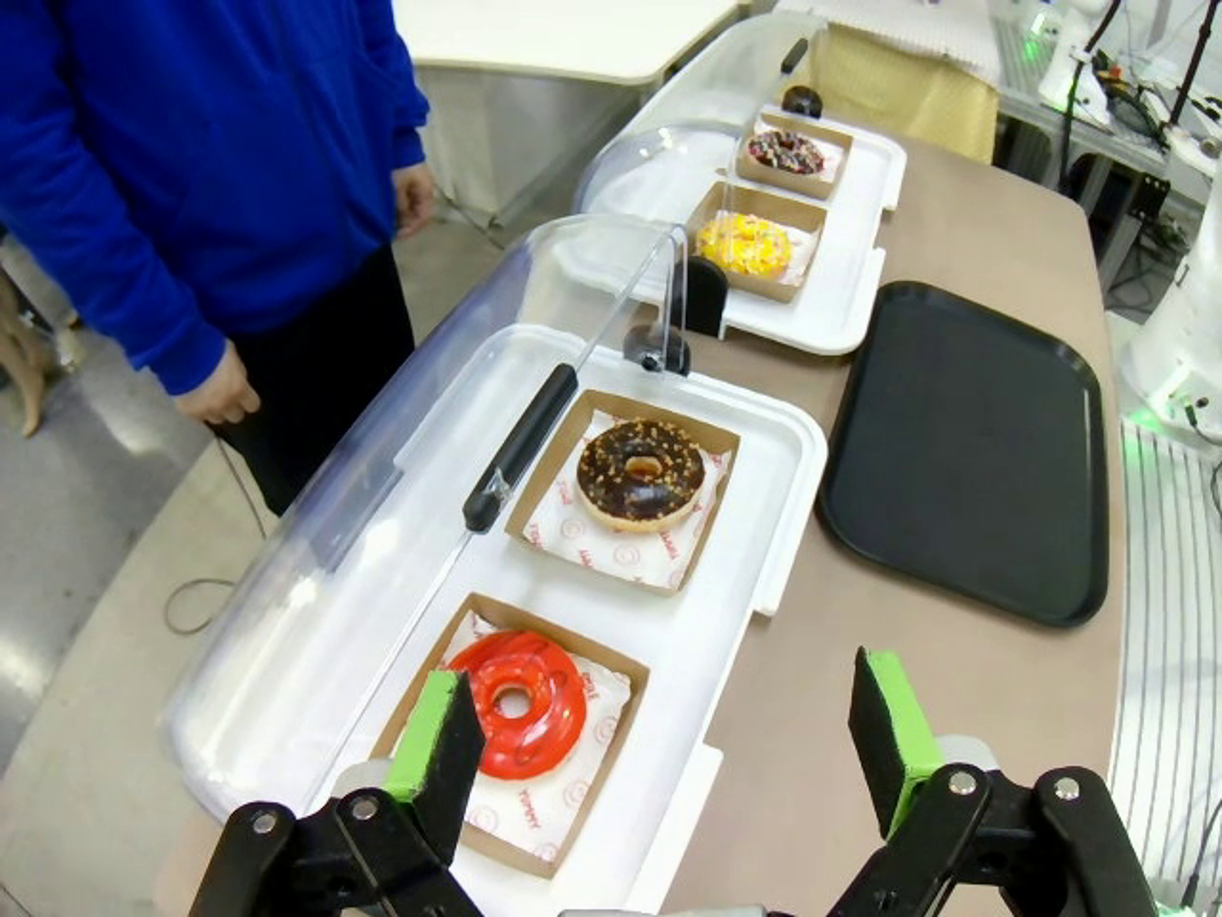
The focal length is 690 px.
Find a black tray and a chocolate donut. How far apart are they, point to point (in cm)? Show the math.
Black tray: pixel (965, 482), depth: about 53.3 cm
Chocolate donut: pixel (642, 469), depth: about 50.8 cm
Gap across the image: about 27.6 cm
Depth gap = 53.3 - 50.8 = 2.5 cm
Distance = sqrt(gap across the image^2 + depth gap^2) = sqrt(27.6^2 + 2.5^2) = 27.7 cm
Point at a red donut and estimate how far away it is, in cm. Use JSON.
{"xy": [510, 660], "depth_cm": 41.1}
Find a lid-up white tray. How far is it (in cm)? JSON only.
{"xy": [825, 319], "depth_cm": 63.3}
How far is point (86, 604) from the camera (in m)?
1.399
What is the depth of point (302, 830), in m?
0.091
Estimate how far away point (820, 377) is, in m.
0.598
